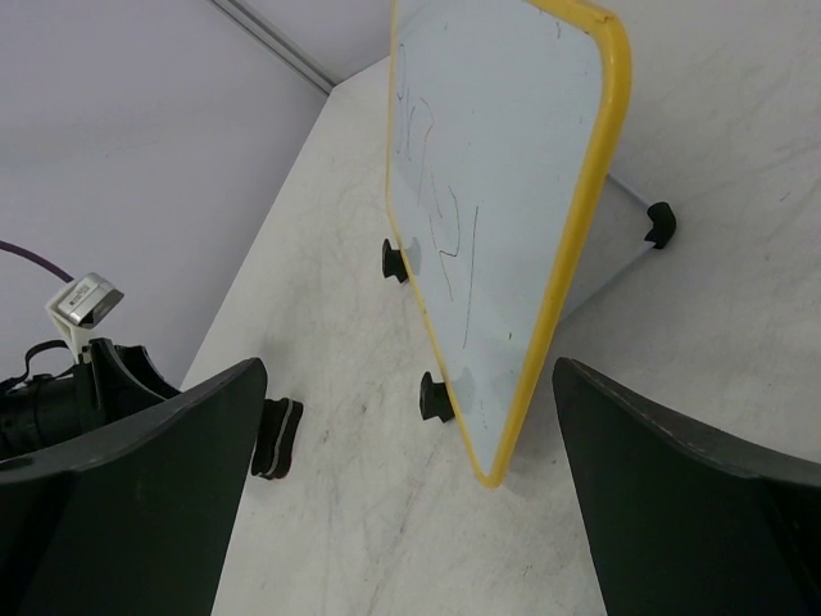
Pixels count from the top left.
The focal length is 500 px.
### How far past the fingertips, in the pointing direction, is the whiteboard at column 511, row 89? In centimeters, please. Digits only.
9.6

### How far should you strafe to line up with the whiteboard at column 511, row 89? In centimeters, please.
3.7 right

